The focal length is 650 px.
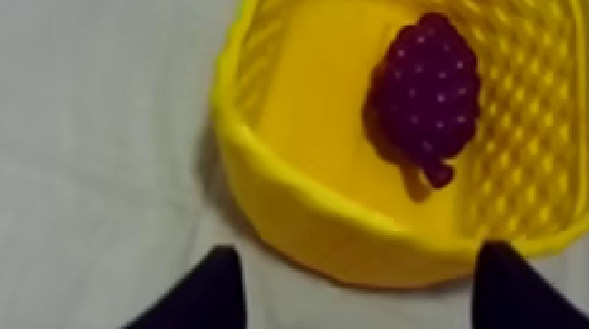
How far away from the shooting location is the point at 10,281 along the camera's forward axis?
29.0 centimetres

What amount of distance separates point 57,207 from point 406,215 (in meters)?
0.189

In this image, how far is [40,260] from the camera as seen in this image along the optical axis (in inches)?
11.75

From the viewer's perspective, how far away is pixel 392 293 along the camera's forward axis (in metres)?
0.337

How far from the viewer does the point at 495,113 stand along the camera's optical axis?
375 millimetres

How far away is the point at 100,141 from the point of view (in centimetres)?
33.2

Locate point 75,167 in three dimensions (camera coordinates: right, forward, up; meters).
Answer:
(-0.115, 0.323, -0.003)

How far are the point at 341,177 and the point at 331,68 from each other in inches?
2.80

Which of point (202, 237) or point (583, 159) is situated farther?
point (202, 237)

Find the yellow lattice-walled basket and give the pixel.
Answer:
(308, 214)

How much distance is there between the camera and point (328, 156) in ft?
1.183

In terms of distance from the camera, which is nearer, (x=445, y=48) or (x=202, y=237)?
(x=202, y=237)

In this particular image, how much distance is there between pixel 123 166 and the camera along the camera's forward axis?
1.082 feet

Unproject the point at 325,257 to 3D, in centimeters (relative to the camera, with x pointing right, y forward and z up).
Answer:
(1.3, 28.7, -4.2)

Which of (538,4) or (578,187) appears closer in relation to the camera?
(578,187)

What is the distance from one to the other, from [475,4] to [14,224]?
0.303 m

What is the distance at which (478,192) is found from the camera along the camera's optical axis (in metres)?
0.359

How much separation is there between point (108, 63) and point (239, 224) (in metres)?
0.118
